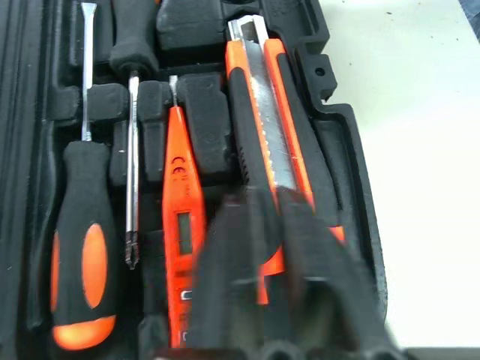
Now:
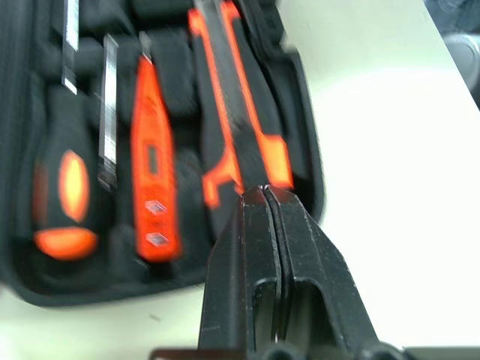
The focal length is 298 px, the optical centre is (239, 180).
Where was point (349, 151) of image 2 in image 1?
[401, 215]
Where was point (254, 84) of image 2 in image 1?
[301, 144]
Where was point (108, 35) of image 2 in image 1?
[132, 75]
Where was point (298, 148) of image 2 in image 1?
[351, 223]
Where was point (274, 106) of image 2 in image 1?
[325, 172]
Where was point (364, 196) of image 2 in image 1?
[419, 270]
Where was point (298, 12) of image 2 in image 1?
[341, 46]
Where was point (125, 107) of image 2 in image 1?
[151, 164]
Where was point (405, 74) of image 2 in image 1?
[462, 124]
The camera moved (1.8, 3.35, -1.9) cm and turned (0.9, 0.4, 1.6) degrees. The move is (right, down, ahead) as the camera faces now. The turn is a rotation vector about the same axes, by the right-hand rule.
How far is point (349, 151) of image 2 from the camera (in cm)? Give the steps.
In image 1: (401, 215)
Lens distortion: small
With the camera's turn undone = (401, 215) rotated by (-0.9, -0.4, -1.6) degrees = (400, 215)
Shift in y = 215 - 151 = 64 px
Pixels from centre = 215 - 180 = 35 px
Depth = (focal length · move down - pixels from centre · move ahead) / shift = (298 · 3.35 - 35 · (-1.9)) / 64 = (998.3 - (-66.5)) / 64 = 1064.8 / 64 = 16.6 cm
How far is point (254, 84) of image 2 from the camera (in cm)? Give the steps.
In image 1: (301, 144)
Lens distortion: small
With the camera's turn undone = (301, 144) rotated by (-0.9, -0.4, -1.6) degrees = (298, 147)
Shift in y = 147 - 84 = 63 px
Pixels from centre = 147 - 180 = -33 px
Depth = (focal length · move down - pixels from centre · move ahead) / shift = (298 · 3.35 - (-33) · (-1.9)) / 63 = (998.3 - 62.7) / 63 = 935.6 / 63 = 14.9 cm
